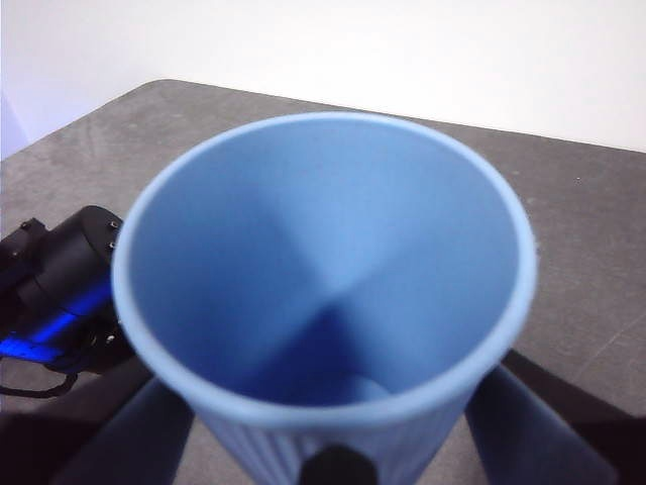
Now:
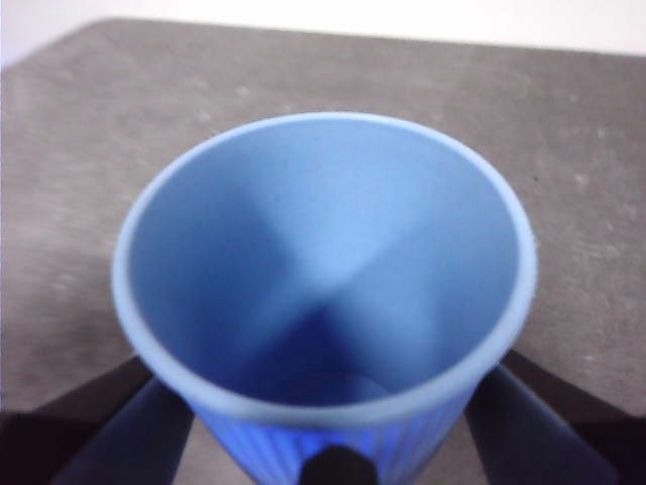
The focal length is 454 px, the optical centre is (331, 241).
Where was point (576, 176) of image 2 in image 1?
hidden
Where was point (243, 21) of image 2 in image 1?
[273, 93]
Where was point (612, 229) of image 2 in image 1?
hidden
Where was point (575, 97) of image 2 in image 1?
[517, 172]
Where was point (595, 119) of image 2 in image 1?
[527, 190]
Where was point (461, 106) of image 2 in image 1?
hidden
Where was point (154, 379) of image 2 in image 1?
on the gripper
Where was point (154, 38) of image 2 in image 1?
[202, 101]
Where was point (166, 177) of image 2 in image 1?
moved
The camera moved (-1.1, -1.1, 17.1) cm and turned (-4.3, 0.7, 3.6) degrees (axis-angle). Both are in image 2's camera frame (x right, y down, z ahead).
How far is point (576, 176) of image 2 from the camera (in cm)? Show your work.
In image 1: hidden, so can't triangulate
Depth ≈ 42.9 cm
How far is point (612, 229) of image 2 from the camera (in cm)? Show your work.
In image 1: hidden, so can't triangulate
Depth ≈ 38.0 cm
